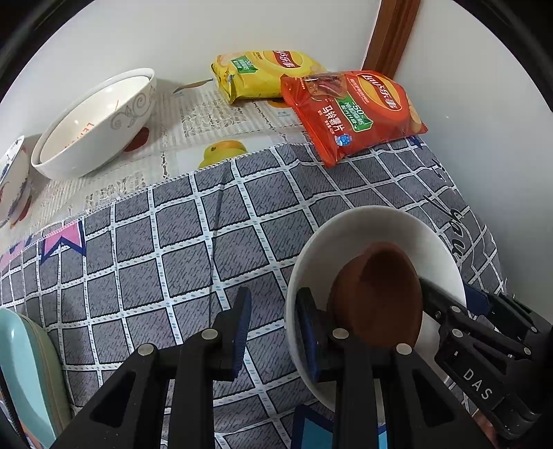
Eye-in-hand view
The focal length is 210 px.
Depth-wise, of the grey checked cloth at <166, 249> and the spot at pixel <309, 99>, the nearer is the grey checked cloth at <166, 249>.
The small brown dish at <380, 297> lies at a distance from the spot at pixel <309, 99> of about 0.186 m.
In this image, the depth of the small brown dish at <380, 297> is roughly 0.117 m.
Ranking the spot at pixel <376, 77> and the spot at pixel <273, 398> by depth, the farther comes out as the spot at pixel <376, 77>.
